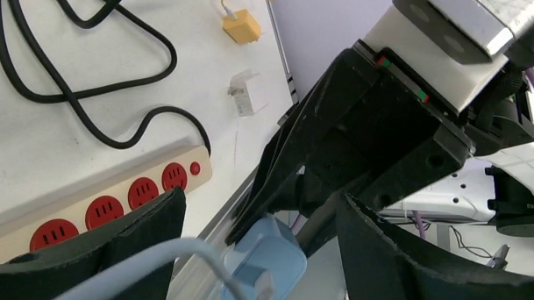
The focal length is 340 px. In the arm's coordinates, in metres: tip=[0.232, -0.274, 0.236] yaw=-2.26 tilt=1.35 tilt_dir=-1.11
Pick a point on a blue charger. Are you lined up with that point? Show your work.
Blue charger: at (267, 255)
Going straight down, the gripper lands at: (1, 208)
Offset right in the picture ≈ 0.020 m
Offset up in the picture ≈ -0.025 m
Picture right, in the arm's axes = (cos(yaw), sin(yaw)) = (cos(-2.26), sin(-2.26)) = (-0.636, -0.772)
Picture up, in the arm's axes = (-sin(yaw), cos(yaw)) = (0.772, -0.636)
Move = offset right × picture right + offset up × picture up = 0.020 × (-0.636, -0.772) + (-0.025) × (0.772, -0.636) = (-0.032, 0.000) m
Goal = tip + move = (0.232, -0.274) + (-0.032, 0.000) = (0.200, -0.274) m
Length of the move = √((-0.032)² + 0.000²) = 0.032 m
Lined up (within 0.02 m)? 0.032 ≥ 0.02, so no
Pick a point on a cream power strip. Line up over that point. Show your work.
Cream power strip: at (90, 208)
Going straight down, the gripper lands at: (1, 208)
Offset right in the picture ≈ 0.053 m
Offset up in the picture ≈ 0.003 m
Picture right, in the arm's axes = (cos(yaw), sin(yaw)) = (cos(-2.26), sin(-2.26)) = (-0.636, -0.772)
Picture up, in the arm's axes = (-sin(yaw), cos(yaw)) = (0.772, -0.636)
Move = offset right × picture right + offset up × picture up = 0.053 × (-0.636, -0.772) + 0.003 × (0.772, -0.636) = (-0.031, -0.043) m
Goal = tip + move = (0.232, -0.274) + (-0.031, -0.043) = (0.201, -0.317) m
Length of the move = √((-0.031)² + (-0.043)²) = 0.053 m
Lined up to begin with (within 0.02 m)? 0.053 ≥ 0.02, so no
